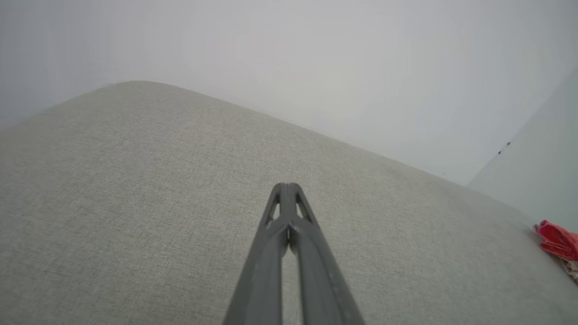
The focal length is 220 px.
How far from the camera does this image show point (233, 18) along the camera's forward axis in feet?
1.744

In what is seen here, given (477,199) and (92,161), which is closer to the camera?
(92,161)

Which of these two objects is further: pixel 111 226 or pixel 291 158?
pixel 291 158

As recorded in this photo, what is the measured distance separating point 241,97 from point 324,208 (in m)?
0.465

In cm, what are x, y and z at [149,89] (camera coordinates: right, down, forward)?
(-27.0, -12.7, 42.6)

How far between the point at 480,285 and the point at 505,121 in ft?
2.041

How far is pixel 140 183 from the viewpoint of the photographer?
22.2 cm

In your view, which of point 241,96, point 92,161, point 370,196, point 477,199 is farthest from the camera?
point 241,96

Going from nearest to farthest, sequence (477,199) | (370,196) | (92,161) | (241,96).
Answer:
(92,161) → (370,196) → (477,199) → (241,96)

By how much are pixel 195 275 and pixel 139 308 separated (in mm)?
42

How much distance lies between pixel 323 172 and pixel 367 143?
0.409 meters

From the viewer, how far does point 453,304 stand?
0.224 metres

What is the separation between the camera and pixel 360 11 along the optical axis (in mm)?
510

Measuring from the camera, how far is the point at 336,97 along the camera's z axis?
2.039 feet

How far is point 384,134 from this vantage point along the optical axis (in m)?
0.674

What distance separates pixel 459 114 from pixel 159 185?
760mm

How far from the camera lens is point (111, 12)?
1.758 ft

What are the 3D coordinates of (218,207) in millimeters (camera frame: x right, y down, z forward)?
(-72, 54, 228)

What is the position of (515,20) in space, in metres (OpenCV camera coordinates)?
(0.536, -0.318, 0.491)

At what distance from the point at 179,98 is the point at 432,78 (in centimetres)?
61.6

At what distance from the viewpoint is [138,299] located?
0.506 feet

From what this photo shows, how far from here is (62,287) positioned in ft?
0.471

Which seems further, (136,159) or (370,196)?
(370,196)
